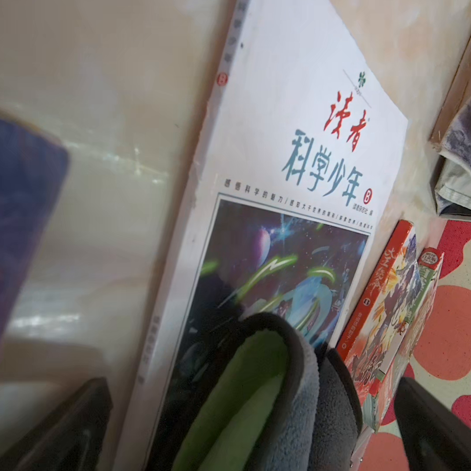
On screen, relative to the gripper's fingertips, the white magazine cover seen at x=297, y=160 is higher.
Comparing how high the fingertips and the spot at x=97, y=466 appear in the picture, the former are higher.
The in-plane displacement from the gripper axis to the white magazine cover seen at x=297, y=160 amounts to 22 mm to the right and 49 mm up.
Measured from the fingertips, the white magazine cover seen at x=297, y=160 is 94 mm away.
